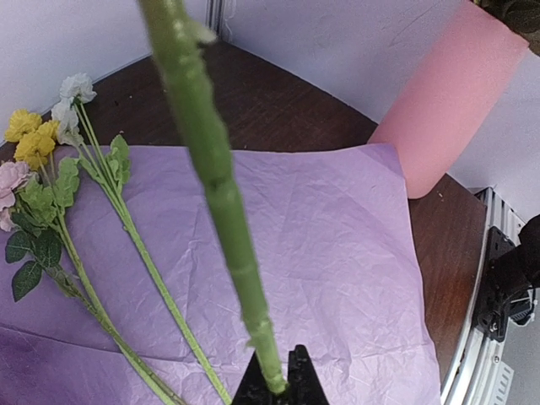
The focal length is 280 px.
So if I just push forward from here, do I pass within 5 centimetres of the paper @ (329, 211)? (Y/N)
N

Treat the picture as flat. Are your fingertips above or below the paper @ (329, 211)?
below

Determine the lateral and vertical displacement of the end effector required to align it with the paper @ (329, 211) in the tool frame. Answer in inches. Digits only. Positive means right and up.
2.3, -2.2

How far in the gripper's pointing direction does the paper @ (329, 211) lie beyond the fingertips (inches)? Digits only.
9.8

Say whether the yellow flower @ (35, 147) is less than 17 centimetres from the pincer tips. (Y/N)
N

